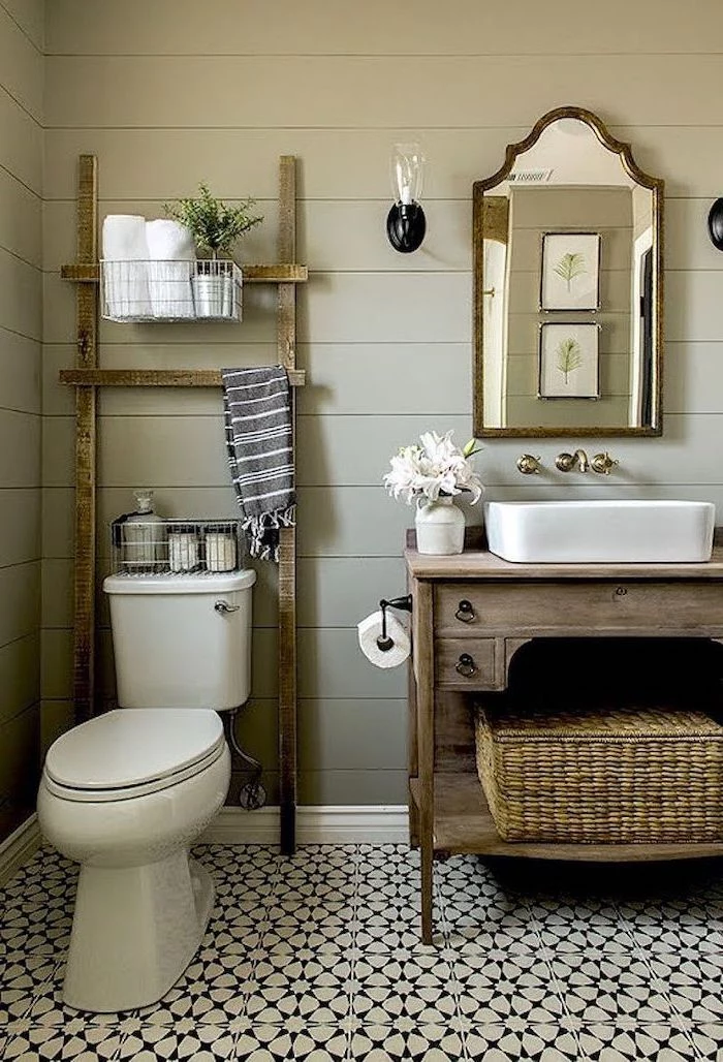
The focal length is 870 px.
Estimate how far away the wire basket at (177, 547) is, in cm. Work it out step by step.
Endpoints: (111, 543), (244, 545)
Real span: about 37.1 cm
Span in pixels = sqrt((244 - 111)^2 + (545 - 543)^2) = 133 px
Distance from the camera = focal length * real span / span in pixels = 870 * 37.1 / 133 = 242.7 cm
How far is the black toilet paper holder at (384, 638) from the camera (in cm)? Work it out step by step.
Endpoints: (392, 598), (388, 651)
Real span: about 13.3 cm
Span in pixels = sqrt((392 - 388)^2 + (651 - 598)^2) = 53 px
Distance from the camera = focal length * real span / span in pixels = 870 * 13.3 / 53 = 218.3 cm
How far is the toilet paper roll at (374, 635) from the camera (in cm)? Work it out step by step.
Endpoints: (388, 609), (388, 669)
Real span: about 15.2 cm
Span in pixels = 669 - 609 = 60 px
Distance from the camera = focal length * real span / span in pixels = 870 * 15.2 / 60 = 220.4 cm
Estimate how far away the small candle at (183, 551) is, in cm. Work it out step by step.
Endpoints: (183, 531), (183, 573)
Real span: about 11.6 cm
Span in pixels = 573 - 531 = 42 px
Distance from the camera = focal length * real span / span in pixels = 870 * 11.6 / 42 = 240.3 cm
